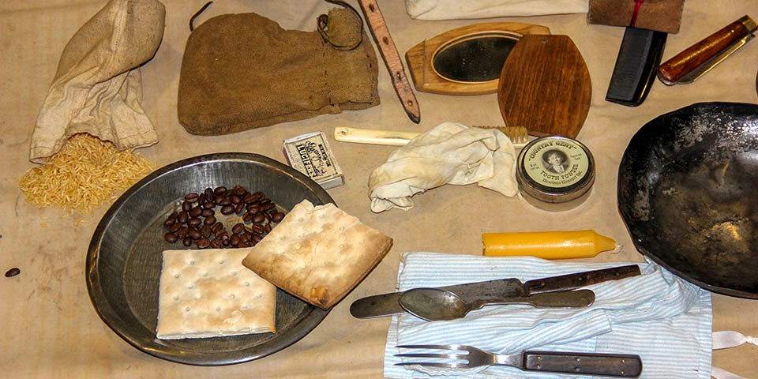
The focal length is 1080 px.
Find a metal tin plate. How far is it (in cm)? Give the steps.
Position in the image: (145, 245)
Opposite edges: (105, 321), (299, 172)
Apparent size = sqrt((299 - 105)**2 + (321 - 172)**2) = 245 px
Actual size ~ 19.9 cm
Depth = focal length * actual size / apparent size = 1080 * 19.9 / 245 = 87.7 cm
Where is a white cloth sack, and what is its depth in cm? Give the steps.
Position in the image: (444, 165)
Opposite edges: (369, 182), (514, 149)
Apparent size = sqrt((514 - 369)**2 + (182 - 149)**2) = 149 px
Actual size ~ 12.3 cm
Depth = focal length * actual size / apparent size = 1080 * 12.3 / 149 = 89.2 cm
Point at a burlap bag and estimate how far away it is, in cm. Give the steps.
Position in the image: (273, 72)
Opposite edges: (180, 84), (376, 59)
Apparent size = sqrt((376 - 180)**2 + (84 - 59)**2) = 198 px
Actual size ~ 17.3 cm
Depth = focal length * actual size / apparent size = 1080 * 17.3 / 198 = 94.4 cm
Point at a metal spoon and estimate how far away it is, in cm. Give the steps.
Position in the image: (461, 307)
Opposite edges: (401, 304), (594, 298)
Apparent size = sqrt((594 - 401)**2 + (304 - 298)**2) = 193 px
Actual size ~ 14.9 cm
Depth = focal length * actual size / apparent size = 1080 * 14.9 / 193 = 83.4 cm
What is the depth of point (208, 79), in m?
0.944
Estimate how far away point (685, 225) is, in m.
0.864
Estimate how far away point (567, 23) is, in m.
0.990
